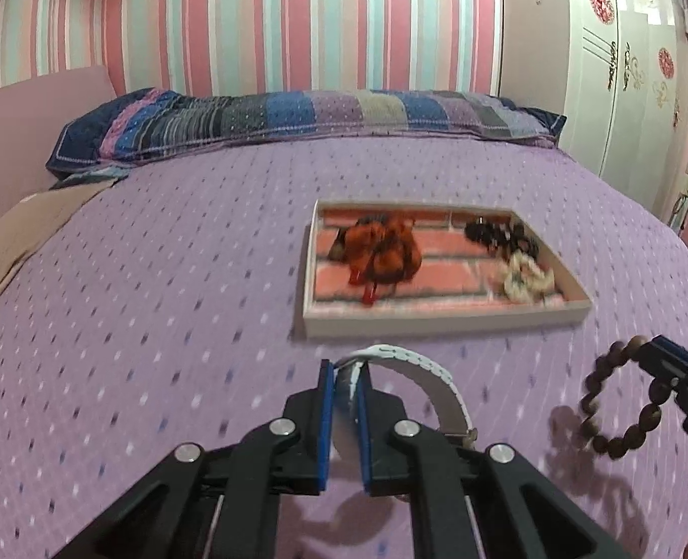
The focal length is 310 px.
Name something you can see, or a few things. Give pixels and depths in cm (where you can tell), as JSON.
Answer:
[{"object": "white watch", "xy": [425, 374], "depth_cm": 12.6}, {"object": "white-rimmed tray", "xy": [443, 323], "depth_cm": 27.7}, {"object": "purple patterned bedspread", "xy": [166, 308], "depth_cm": 31.8}, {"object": "striped pillow", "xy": [292, 112], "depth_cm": 94.4}, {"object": "beige cloth", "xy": [0, 258]}]

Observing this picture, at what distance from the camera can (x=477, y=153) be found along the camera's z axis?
889 millimetres

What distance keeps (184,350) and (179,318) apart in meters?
0.050

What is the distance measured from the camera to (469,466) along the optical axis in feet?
0.200

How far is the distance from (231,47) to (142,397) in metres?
1.702

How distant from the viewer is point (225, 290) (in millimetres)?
346

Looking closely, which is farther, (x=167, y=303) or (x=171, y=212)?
(x=171, y=212)

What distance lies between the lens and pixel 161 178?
71.6 cm

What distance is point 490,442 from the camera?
0.197 metres

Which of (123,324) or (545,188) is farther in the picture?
(545,188)

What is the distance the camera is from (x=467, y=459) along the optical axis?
63mm

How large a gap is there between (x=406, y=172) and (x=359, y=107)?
48.4 cm

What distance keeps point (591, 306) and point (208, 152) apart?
108.1 cm

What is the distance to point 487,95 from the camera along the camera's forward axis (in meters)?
1.426

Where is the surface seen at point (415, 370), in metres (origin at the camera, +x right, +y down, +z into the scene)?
(0.030, 0.038, 0.124)

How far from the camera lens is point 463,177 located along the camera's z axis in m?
0.666

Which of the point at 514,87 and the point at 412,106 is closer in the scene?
the point at 412,106

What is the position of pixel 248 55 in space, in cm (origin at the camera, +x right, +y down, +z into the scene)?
(-49.9, -117.7, 125.4)
